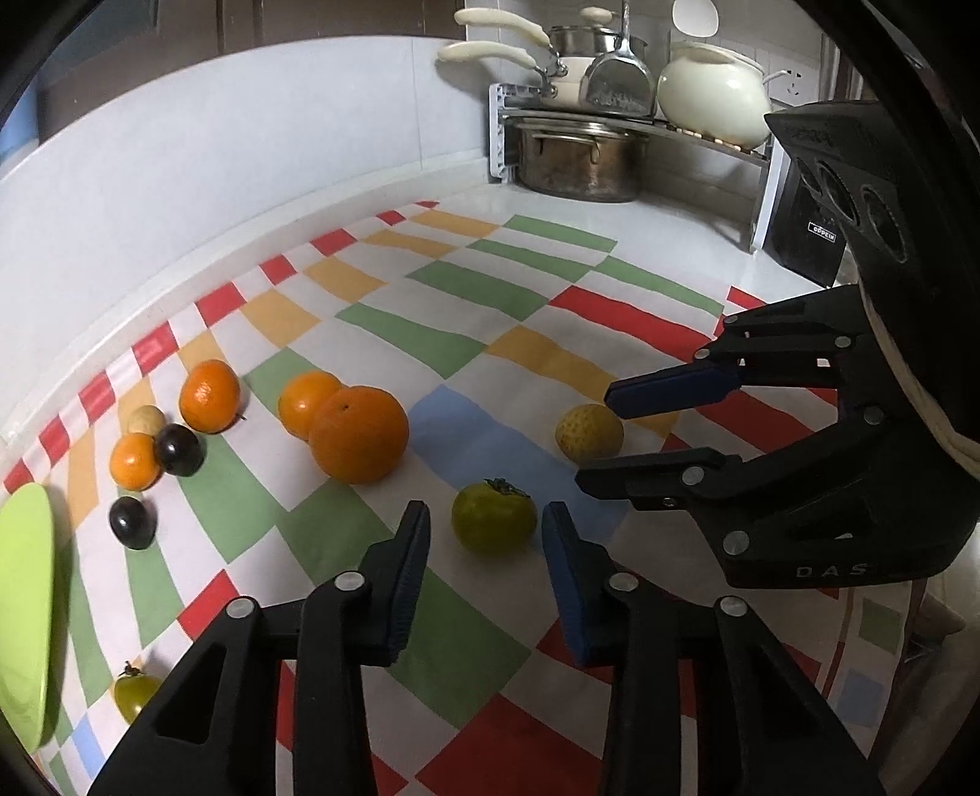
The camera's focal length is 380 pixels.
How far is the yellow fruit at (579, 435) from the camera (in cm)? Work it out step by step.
True size: about 2.8 cm
Edge pixels: (556, 441), (622, 424)
Size in pixels = sqrt((622 - 556)^2 + (441 - 424)^2) = 68 px
Distance = focal length * true size / size in pixels = 380 * 2.8 / 68 = 15.6 cm
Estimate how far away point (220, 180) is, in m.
0.23
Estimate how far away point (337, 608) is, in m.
0.06
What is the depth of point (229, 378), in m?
0.17
